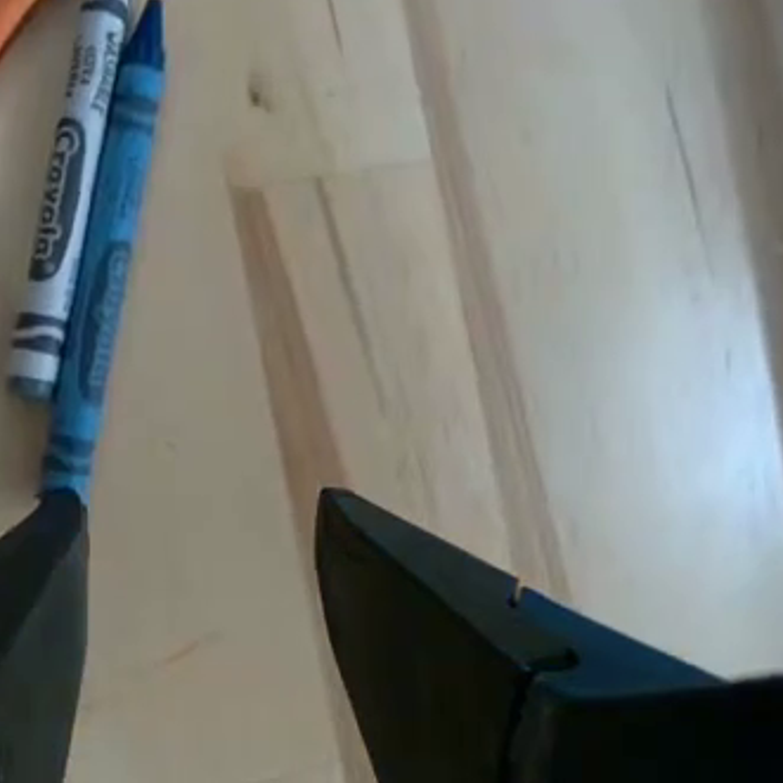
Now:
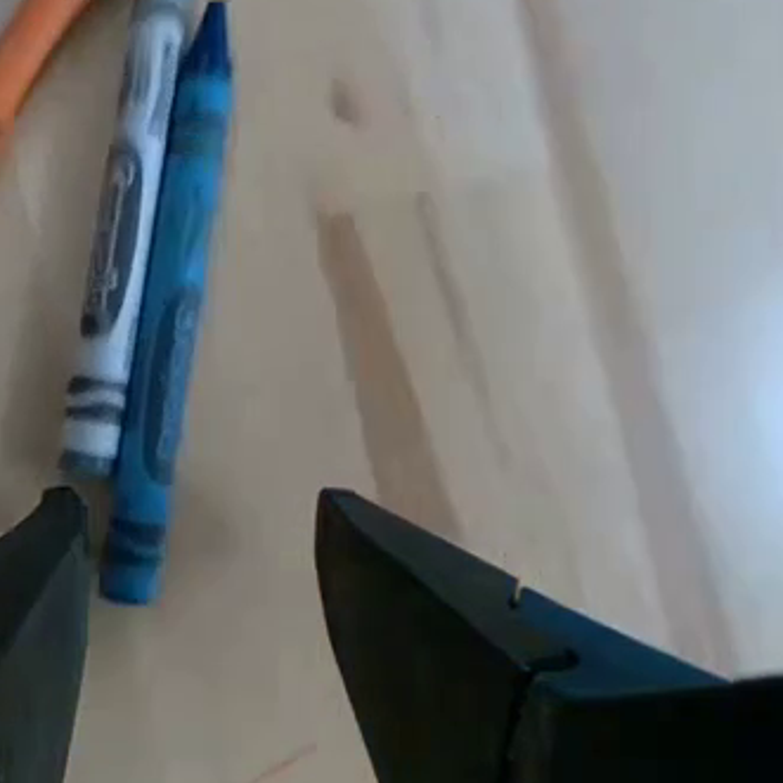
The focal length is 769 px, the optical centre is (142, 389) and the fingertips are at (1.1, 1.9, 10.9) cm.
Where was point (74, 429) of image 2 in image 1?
[20, 357]
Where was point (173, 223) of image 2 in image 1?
[110, 187]
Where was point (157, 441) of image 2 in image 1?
[90, 369]
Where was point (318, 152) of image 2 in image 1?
[234, 132]
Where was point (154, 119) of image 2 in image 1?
[97, 97]
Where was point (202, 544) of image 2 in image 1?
[125, 460]
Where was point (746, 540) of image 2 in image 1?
[575, 479]
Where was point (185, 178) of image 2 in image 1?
[122, 150]
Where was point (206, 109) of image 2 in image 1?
[142, 93]
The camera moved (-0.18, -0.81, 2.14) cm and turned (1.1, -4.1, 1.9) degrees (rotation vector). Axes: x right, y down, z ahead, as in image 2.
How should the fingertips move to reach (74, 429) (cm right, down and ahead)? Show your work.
Same point in image 1: (20, 357)
Lens distortion: small
Corrected for the turn = (20, 357) rotated by (-1.1, 4.1, -1.9) degrees = (75, 375)
Parallax in y = 375 − 429 = -54 px
Pixels from centre = 375 − 389 = -14 px
Depth = (focal length × move down − pixels from centre × move ahead) / parallax = (769 × (-0.81) − (-14) × 2.14) / (-54) = (-622.89 − (-29.96)) / (-54) = -592.93 / (-54) = 11.0 cm
Right of the camera = (x − centre x) × depth / focal length = (74 − 142) × 11.0 / 769 = -1.0 cm
Down from the camera = (y − centre y) × depth / focal length = (429 − 389) × 11.0 / 769 = 0.6 cm
Offset = (right, down, depth) − fingertips = (-1.0, 0.6, 11.0) − (1.1, 1.9, 10.9) = (-2.1, -1.3, 0.1) cm
Between the fingers? maybe
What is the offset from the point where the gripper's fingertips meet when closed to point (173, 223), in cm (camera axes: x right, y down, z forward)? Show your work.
Same point in image 1: (110, 187)
Lens distortion: small
Corrected for the turn = (110, 187) rotated by (-1.1, 4.1, -1.9) degrees = (159, 203)
Parallax in y = 203 − 223 = -20 px
Pixels from centre = 203 − 389 = -186 px
Depth = (focal length × move down − pixels from centre × move ahead) / parallax = (769 × (-0.81) − (-186) × 2.14) / (-20) = (-622.89 − (-398.04)) / (-20) = -224.85 / (-20) = 11.2 cm
Right of the camera = (x − centre x) × depth / focal length = (173 − 142) × 11.2 / 769 = 0.5 cm
Down from the camera = (y − centre y) × depth / focal length = (223 − 389) × 11.2 / 769 = -2.4 cm
Offset = (right, down, depth) − fingertips = (0.5, -2.4, 11.2) − (1.1, 1.9, 10.9) = (-0.6, -4.3, 0.3) cm
Between the fingers? no
